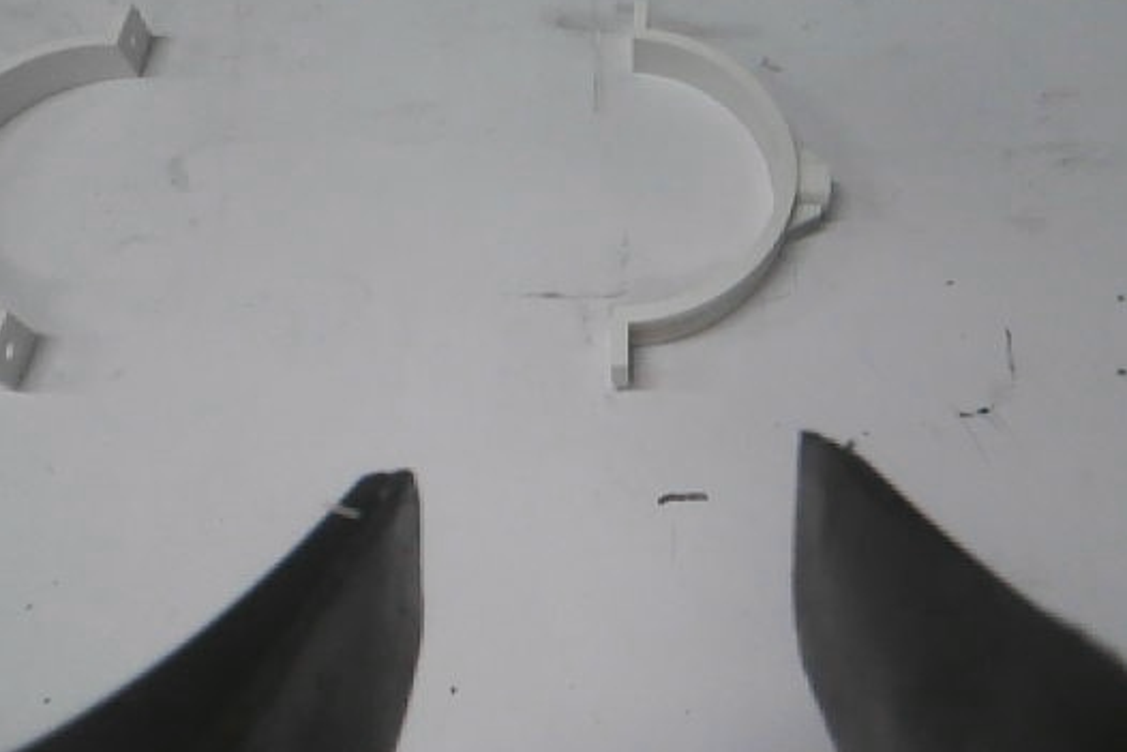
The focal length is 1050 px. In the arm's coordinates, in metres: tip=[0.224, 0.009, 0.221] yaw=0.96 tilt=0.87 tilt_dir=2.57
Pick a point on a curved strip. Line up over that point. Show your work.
Curved strip: pixel (50, 73)
Spot straight below the gripper: (655, 730)
Offset right in the image ≈ -0.220 m
Offset up in the image ≈ 0.231 m
Image right, in the arm's axes = (cos(yaw), sin(yaw)) = (cos(0.96), sin(0.96)) = (0.574, 0.819)
Image up, in the arm's axes = (-sin(yaw), cos(yaw)) = (-0.819, 0.574)
Move = offset right × image right + offset up × image up = -0.220 × (0.574, 0.819) + 0.231 × (-0.819, 0.574) = (-0.315, -0.048) m
Target = tip + move = (0.224, 0.009) + (-0.315, -0.048) = (-0.091, -0.039) m
Distance to move = √((-0.315)² + (-0.048)²) = 0.319 m
Lined up before the move (within 0.02 m)? 0.319 ≥ 0.02, so no
